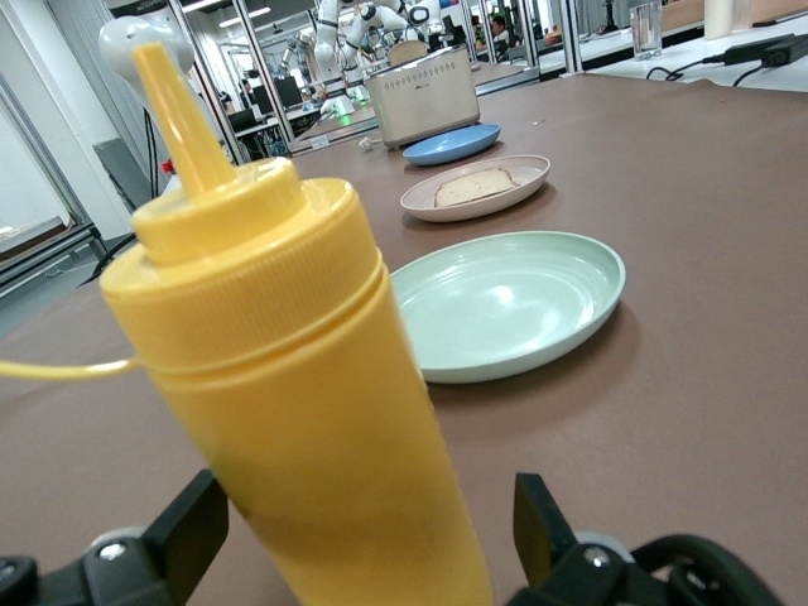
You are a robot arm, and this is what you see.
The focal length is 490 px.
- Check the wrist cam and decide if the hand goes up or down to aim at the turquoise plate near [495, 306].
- Up.
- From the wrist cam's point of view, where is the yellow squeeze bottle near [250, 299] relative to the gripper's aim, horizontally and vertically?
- Left by 19 millimeters; up by 69 millimeters.
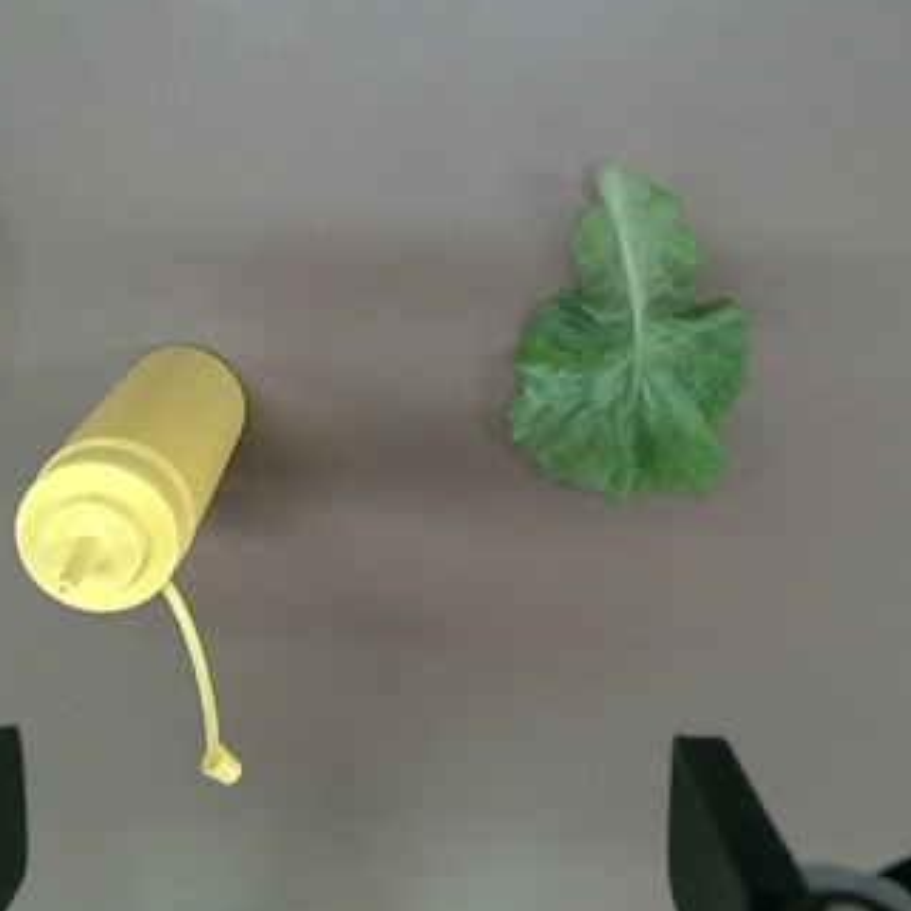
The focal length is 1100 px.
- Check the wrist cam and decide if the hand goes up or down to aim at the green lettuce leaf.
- Up.
